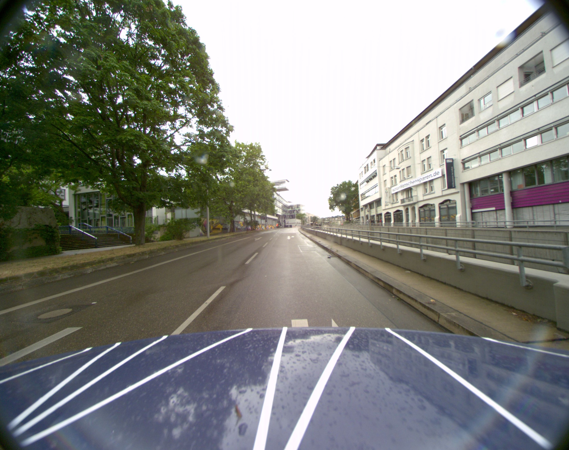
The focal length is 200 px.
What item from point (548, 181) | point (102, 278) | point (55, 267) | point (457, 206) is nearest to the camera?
point (102, 278)

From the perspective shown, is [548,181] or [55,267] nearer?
[55,267]

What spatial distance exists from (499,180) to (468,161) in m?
3.88

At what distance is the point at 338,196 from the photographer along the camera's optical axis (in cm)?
7615

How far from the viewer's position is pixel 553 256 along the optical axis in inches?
332

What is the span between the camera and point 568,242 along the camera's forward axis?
7966 millimetres

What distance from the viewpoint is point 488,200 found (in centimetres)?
2306

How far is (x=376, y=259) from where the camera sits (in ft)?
23.6

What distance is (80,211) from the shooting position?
3575 centimetres

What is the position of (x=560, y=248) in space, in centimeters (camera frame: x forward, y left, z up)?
(818, -1127, -86)

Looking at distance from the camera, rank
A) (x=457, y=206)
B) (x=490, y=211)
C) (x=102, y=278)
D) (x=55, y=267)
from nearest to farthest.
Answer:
1. (x=102, y=278)
2. (x=55, y=267)
3. (x=490, y=211)
4. (x=457, y=206)

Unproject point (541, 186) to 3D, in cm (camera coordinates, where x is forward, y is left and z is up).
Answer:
(1838, -2354, 377)

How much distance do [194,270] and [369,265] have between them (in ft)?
21.6

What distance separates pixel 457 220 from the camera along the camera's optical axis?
2614 cm

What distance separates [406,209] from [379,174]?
12712mm

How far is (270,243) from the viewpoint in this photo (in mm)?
17113

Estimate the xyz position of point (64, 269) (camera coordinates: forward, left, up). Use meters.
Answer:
(7.42, 8.22, -1.58)

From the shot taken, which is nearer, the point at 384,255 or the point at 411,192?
the point at 384,255

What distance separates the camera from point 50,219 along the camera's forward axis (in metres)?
14.7

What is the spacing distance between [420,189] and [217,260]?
3560 centimetres

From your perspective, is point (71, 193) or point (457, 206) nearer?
point (457, 206)

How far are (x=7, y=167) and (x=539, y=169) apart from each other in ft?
127

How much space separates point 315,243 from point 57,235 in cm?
1930
